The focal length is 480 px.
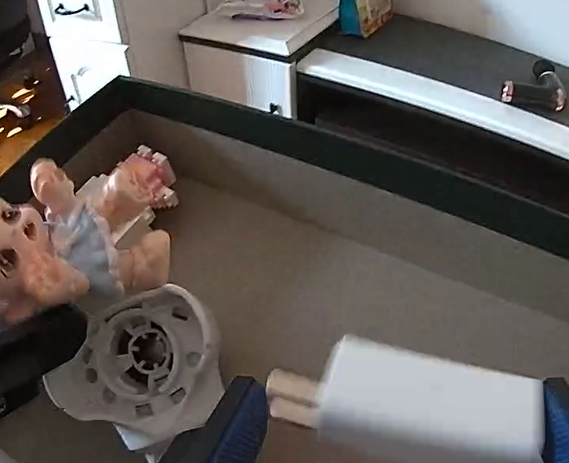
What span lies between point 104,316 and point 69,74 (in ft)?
3.74

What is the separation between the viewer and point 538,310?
177 millimetres

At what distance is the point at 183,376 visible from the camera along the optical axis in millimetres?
133

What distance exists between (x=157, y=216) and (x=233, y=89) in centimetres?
89.3

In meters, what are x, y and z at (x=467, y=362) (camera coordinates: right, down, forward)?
(0.070, 0.051, 0.172)

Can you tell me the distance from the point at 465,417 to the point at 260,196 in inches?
6.23

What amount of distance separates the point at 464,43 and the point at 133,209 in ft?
3.35

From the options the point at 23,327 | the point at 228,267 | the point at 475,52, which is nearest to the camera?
the point at 23,327

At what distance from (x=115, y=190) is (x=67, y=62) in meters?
1.05

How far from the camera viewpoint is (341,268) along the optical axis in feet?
0.68

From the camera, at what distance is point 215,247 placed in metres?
0.22

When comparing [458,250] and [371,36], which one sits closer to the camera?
[458,250]

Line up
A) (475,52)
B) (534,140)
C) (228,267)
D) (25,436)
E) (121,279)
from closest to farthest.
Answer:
(121,279) → (25,436) → (228,267) → (534,140) → (475,52)

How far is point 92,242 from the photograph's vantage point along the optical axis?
13.5cm

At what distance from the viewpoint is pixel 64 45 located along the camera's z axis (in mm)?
1011

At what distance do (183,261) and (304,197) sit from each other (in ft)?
0.20

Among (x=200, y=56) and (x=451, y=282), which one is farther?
(x=200, y=56)

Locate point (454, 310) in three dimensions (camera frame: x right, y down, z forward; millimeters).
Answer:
(69, 32, 187)

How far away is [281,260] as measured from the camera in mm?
212

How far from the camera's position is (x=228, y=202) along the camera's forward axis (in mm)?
235

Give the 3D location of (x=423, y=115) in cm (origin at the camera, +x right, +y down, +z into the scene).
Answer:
(24.9, -21.6, 84.7)

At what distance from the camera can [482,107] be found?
82.4 cm
